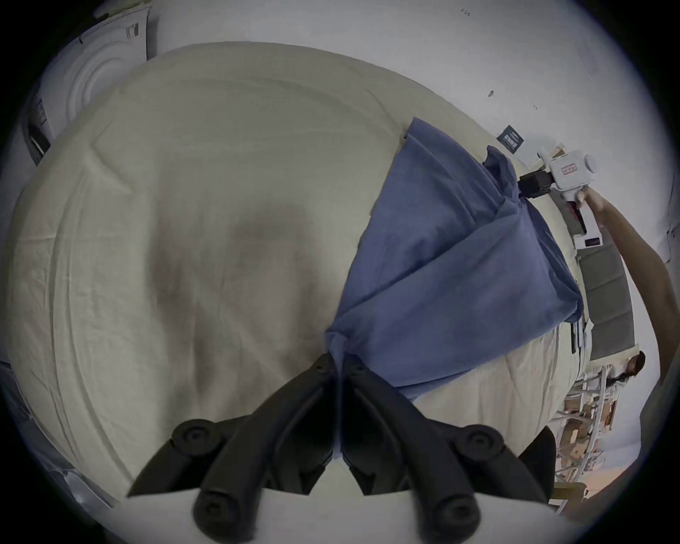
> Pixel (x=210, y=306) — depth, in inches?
3.7 in
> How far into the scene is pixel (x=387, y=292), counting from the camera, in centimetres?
13.5 cm
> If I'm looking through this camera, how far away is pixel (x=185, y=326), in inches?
3.4 in
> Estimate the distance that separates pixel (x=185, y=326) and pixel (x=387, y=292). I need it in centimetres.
12.8 cm
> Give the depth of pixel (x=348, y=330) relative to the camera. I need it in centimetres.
12.0 cm
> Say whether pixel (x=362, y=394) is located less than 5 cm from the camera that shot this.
no
